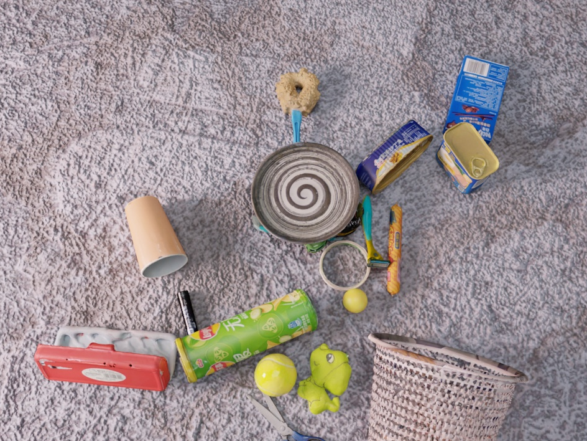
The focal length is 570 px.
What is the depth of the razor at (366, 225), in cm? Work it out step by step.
Opposite edges: (365, 196), (386, 267)
Actual span across the line of sight ≈ 12.6 cm
Apparent span = √((386 − 365)² + (267 − 196)²) = 74 px
Depth = focal length × actual span ÷ apparent span = 570 × 12.6 ÷ 74 = 97.1 cm
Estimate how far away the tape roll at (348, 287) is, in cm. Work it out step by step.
Opposite edges: (318, 267), (370, 267)
Actual span across the line of sight ≈ 8.7 cm
Apparent span = 370 − 318 = 52 px
Depth = focal length × actual span ÷ apparent span = 570 × 8.7 ÷ 52 = 95.4 cm
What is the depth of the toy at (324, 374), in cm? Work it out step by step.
Opposite edges: (339, 350), (313, 414)
Actual span across the line of sight ≈ 10.8 cm
Apparent span = √((339 − 313)² + (414 − 350)²) = 69 px
Depth = focal length × actual span ÷ apparent span = 570 × 10.8 ÷ 69 = 89.2 cm
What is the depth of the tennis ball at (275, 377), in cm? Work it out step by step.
Opposite edges: (275, 353), (275, 396)
Actual span across the line of sight ≈ 6.8 cm
Apparent span = 396 − 353 = 43 px
Depth = focal length × actual span ÷ apparent span = 570 × 6.8 ÷ 43 = 90.1 cm
